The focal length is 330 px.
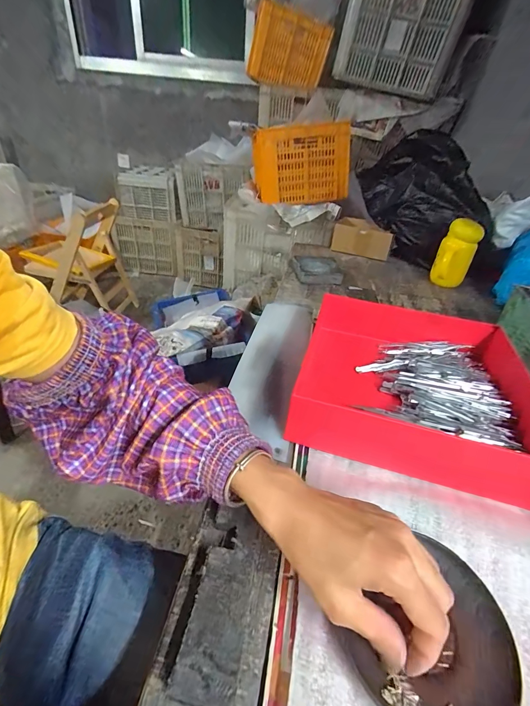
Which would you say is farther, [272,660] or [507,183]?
[507,183]

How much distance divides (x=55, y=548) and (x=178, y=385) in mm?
189

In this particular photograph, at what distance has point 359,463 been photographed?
0.349 m

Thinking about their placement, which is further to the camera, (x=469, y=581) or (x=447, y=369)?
(x=447, y=369)

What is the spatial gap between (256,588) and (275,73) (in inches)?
71.03

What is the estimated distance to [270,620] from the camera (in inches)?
9.24

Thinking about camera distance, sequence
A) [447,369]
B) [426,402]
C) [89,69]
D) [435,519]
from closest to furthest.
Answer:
[435,519]
[426,402]
[447,369]
[89,69]

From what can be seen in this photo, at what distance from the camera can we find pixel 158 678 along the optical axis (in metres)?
0.205

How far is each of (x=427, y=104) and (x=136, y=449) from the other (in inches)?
75.99

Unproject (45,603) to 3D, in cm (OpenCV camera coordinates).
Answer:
(-18.1, 20.7, 27.2)

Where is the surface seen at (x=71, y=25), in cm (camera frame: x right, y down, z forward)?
(-104.5, -177.0, 178.1)

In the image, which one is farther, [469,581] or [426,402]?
[426,402]

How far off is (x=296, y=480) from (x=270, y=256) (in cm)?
120.5

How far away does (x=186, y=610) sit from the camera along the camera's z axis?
23.6 centimetres

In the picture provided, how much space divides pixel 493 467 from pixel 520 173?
52.74 inches

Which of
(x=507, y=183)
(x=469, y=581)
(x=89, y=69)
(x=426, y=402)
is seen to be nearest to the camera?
(x=469, y=581)

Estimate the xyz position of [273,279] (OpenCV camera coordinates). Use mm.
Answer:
(32, -274, 1223)

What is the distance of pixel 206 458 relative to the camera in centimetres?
25.9

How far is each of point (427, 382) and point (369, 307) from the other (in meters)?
0.151

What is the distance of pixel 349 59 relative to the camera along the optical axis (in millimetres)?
1363

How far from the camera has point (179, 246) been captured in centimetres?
195.0

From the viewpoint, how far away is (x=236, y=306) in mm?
1147

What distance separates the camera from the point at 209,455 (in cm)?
25.8
